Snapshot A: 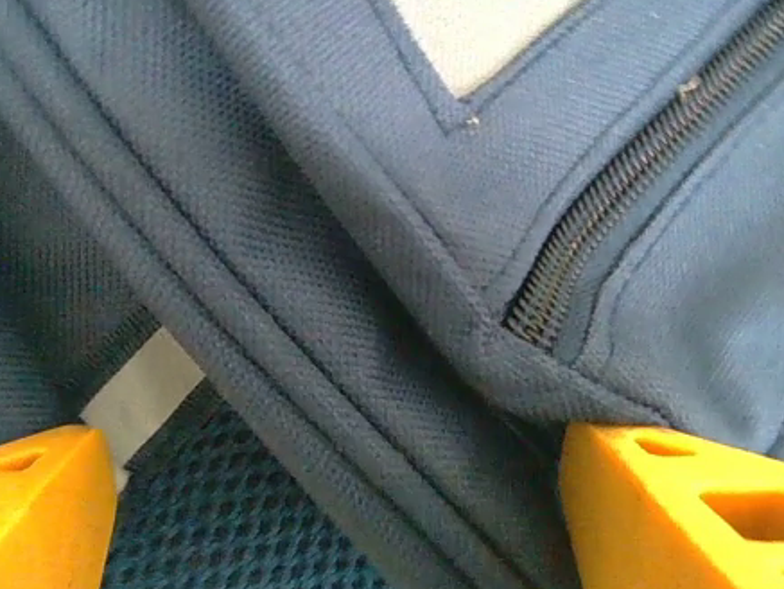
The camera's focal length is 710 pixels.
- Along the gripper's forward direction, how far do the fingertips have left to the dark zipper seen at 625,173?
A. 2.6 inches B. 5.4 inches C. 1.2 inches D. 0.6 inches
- C
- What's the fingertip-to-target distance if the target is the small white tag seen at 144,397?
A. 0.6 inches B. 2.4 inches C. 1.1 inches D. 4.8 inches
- C
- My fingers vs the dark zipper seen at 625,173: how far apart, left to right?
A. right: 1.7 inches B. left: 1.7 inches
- A
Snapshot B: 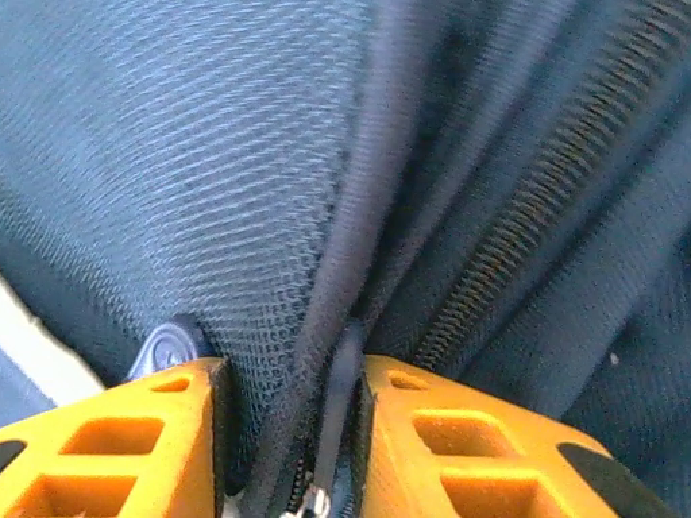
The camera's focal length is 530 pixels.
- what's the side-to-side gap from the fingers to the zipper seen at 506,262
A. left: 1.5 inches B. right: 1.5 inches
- B
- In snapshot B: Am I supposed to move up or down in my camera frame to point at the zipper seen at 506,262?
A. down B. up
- B
